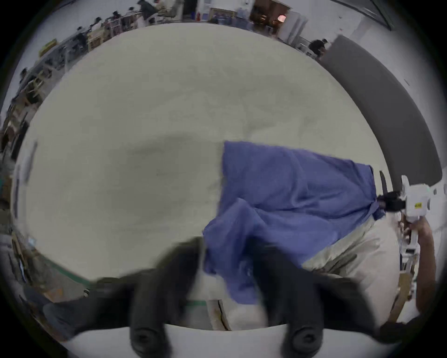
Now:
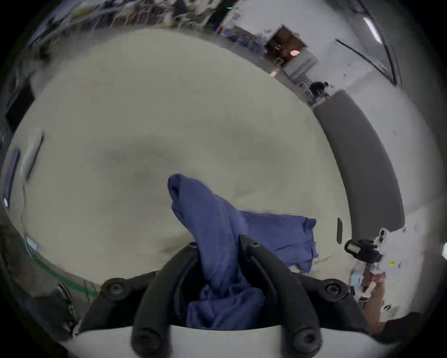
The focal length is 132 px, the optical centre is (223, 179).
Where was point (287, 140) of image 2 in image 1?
[304, 82]
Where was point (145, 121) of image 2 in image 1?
[127, 85]
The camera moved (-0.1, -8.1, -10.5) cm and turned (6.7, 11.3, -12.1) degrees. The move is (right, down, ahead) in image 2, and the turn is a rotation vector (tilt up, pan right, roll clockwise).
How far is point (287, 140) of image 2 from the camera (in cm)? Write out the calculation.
In image 1: (304, 82)
Lens distortion: too large to triangulate
Depth by eye ≈ 56.6 cm
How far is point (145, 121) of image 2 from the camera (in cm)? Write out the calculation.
In image 1: (127, 85)
Lens distortion: too large to triangulate
Depth by eye ≈ 28.1 cm
